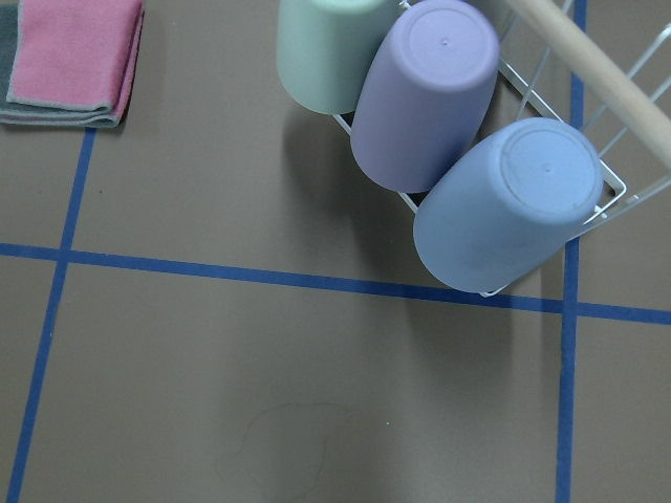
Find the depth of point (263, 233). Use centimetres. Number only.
38.6
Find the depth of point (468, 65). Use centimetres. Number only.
22.9
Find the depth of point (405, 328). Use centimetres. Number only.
36.4
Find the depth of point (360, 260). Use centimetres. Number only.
37.6
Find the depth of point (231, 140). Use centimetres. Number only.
40.3
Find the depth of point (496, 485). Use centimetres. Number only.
34.0
